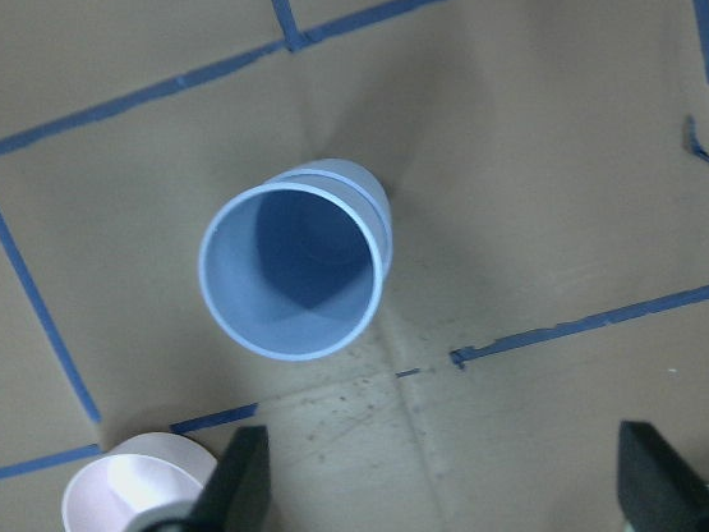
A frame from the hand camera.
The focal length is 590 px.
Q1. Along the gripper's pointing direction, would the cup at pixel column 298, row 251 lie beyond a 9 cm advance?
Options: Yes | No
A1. Yes

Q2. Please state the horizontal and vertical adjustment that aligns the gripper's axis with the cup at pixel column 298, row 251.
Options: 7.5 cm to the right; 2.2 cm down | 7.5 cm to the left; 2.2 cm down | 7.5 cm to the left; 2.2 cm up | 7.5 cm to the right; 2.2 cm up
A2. 7.5 cm to the left; 2.2 cm up

